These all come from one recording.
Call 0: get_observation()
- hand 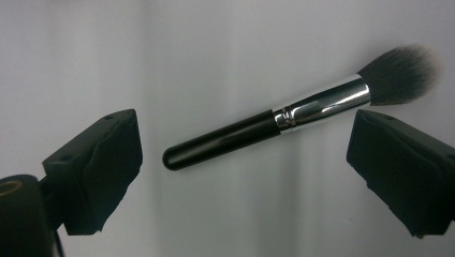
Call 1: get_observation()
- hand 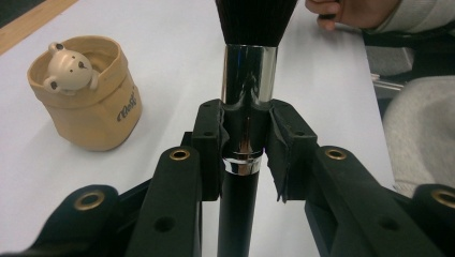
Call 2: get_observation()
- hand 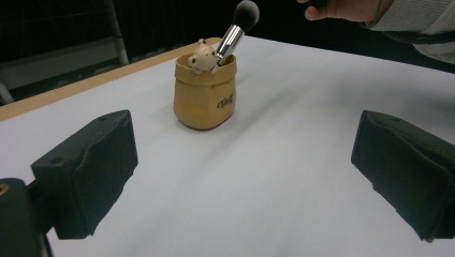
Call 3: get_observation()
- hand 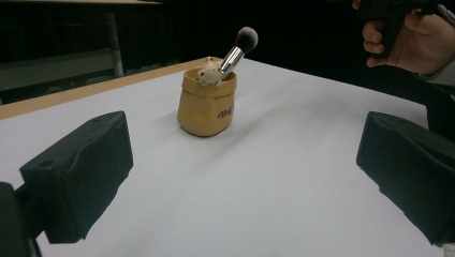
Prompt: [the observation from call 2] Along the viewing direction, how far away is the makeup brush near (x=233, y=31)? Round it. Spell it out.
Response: Thirty centimetres

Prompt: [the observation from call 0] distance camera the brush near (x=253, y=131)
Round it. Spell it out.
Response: Fourteen centimetres

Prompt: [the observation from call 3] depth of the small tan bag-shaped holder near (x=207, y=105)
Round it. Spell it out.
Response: Thirty centimetres

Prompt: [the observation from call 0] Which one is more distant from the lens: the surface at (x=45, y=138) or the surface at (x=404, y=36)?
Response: The surface at (x=45, y=138)

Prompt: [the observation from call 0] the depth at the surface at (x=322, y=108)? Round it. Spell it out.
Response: Thirteen centimetres

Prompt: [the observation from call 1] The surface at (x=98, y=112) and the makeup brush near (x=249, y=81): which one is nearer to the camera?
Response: The makeup brush near (x=249, y=81)

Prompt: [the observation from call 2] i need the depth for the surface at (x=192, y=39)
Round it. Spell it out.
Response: One hundred forty-seven centimetres

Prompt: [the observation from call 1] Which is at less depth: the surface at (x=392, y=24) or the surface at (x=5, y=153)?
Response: The surface at (x=5, y=153)

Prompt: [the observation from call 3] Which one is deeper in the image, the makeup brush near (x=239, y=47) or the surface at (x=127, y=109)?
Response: The surface at (x=127, y=109)

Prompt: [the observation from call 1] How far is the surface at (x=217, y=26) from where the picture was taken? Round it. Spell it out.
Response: Thirty-eight centimetres

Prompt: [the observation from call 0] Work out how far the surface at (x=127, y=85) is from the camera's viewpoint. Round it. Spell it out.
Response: Seventeen centimetres

